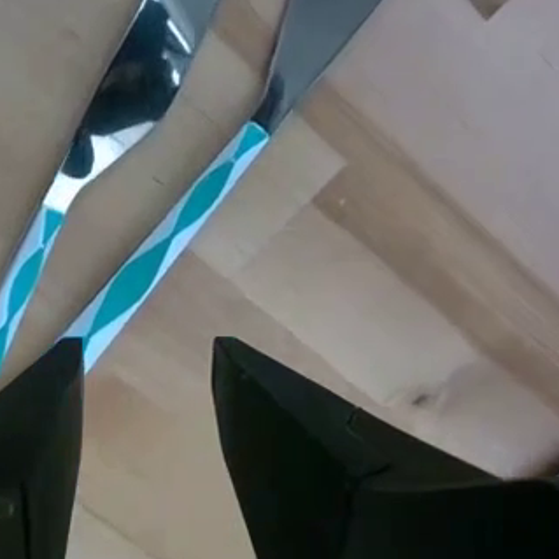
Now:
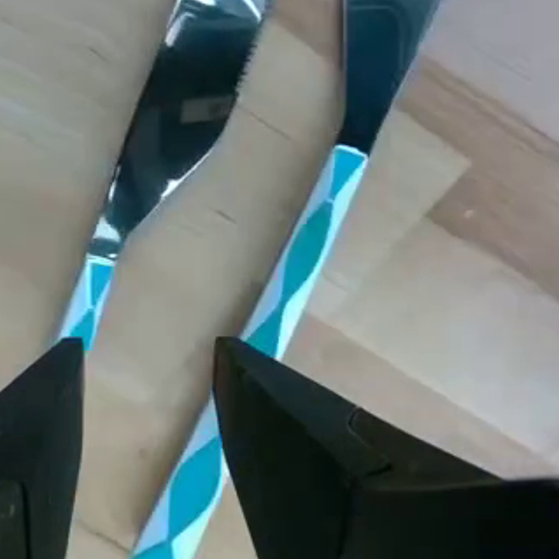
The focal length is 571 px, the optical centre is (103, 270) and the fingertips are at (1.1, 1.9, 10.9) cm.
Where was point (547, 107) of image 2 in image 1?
[402, 128]
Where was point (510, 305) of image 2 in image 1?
[366, 279]
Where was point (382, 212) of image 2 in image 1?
[279, 192]
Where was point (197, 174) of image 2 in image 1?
[141, 144]
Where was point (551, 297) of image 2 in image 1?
[395, 274]
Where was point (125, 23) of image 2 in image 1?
[95, 15]
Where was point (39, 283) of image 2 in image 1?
out of view
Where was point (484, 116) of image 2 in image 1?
[359, 129]
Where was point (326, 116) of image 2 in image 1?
[244, 107]
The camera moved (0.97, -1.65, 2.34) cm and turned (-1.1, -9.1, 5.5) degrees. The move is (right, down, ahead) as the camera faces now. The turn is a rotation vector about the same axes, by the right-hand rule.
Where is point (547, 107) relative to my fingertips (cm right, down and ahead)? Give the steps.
Same point in image 1: (402, 128)
Lens distortion: small
Without the rotation = (402, 128) rotated by (1.1, 9.1, -5.5) degrees = (513, 65)
Shift in y = 65 - 107 = -42 px
Pixels from centre = 65 - 270 = -205 px
Depth = (focal length × move down - pixels from centre × move ahead) / shift = (571 × (-1.65) - (-205) × 2.34) / (-42) = (-942.15 - (-479.7)) / (-42) = -462.45 / (-42) = 11.0 cm
Right of the camera ≈ 8.7 cm
Down from the camera ≈ -3.2 cm
Offset = (right, down, depth) - fingertips = (8.7, -3.2, 11.0) - (1.1, 1.9, 10.9) = (7.6, -5.1, 0.1) cm
Between the fingers? no
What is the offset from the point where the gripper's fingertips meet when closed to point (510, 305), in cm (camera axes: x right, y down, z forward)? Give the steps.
Same point in image 1: (366, 279)
Lens distortion: small
Without the rotation = (366, 279) rotated by (1.1, 9.1, -5.5) degrees = (485, 236)
Shift in y = 236 - 305 = -69 px
Pixels from centre = 236 - 270 = -34 px
Depth = (focal length × move down - pixels from centre × move ahead) / shift = (571 × (-1.65) - (-34) × 2.34) / (-69) = (-942.15 - (-79.56)) / (-69) = -862.59 / (-69) = 12.5 cm
Right of the camera = (x - centre x) × depth / focal length = (510 - 103) × 12.5 / 571 = 8.9 cm
Down from the camera = (y - centre y) × depth / focal length = (305 - 270) × 12.5 / 571 = 0.8 cm
Offset = (right, down, depth) - fingertips = (8.9, 0.8, 12.5) - (1.1, 1.9, 10.9) = (7.8, -1.1, 1.6) cm
Between the fingers? no
